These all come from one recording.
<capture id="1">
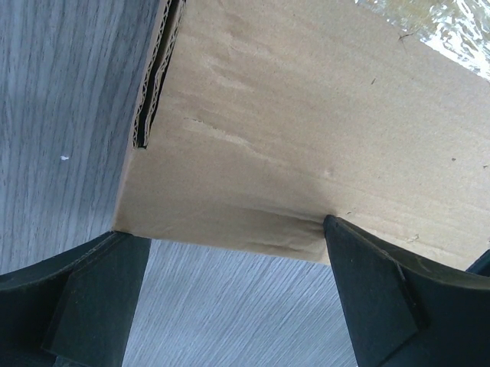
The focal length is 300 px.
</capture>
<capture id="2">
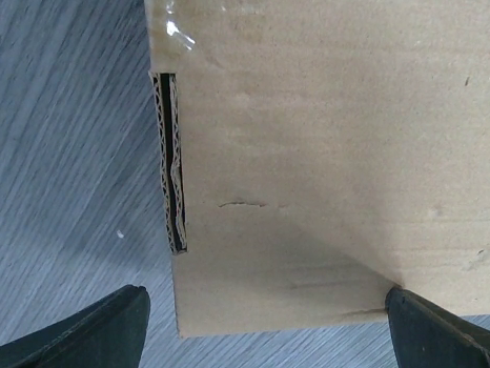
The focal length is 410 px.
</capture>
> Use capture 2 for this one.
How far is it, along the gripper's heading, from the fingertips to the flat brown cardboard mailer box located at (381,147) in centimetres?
0.7 cm.
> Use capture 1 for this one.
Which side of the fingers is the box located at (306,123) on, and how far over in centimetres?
Right by 2.7 cm.
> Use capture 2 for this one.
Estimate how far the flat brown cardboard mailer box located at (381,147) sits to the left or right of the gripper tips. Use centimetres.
Right by 3.1 cm.
